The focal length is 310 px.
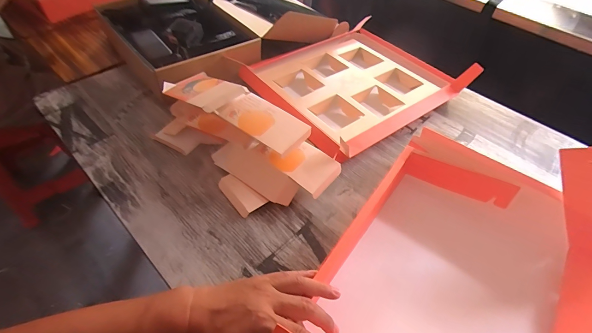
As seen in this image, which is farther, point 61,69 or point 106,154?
point 61,69

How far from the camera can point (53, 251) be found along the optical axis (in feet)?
3.900

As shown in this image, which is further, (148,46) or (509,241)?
(148,46)

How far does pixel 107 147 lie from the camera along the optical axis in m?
0.564

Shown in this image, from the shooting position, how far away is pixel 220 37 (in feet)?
2.436

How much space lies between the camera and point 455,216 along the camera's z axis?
1.785 feet

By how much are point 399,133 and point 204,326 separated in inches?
20.43

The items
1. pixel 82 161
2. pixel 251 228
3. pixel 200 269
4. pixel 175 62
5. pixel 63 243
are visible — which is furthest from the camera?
pixel 63 243

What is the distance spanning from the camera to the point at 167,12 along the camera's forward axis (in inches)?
31.16

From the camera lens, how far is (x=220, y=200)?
0.512m

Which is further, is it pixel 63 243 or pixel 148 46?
pixel 63 243

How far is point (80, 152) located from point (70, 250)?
87.2cm

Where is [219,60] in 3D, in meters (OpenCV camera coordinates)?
(-0.167, -0.231, 0.672)

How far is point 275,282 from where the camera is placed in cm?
36.3

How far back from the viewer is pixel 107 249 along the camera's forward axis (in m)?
1.204

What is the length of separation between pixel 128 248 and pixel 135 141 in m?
0.811

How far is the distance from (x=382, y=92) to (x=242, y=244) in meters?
0.485

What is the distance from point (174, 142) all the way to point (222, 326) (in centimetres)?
38.2

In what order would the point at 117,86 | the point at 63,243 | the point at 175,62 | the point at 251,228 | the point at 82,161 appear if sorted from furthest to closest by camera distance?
the point at 63,243 > the point at 117,86 > the point at 175,62 > the point at 82,161 > the point at 251,228

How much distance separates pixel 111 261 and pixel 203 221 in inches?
37.99

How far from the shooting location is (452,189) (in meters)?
0.548

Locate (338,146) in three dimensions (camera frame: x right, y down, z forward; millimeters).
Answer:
(76, -36, 555)

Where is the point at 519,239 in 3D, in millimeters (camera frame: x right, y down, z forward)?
(355, 115, 498)
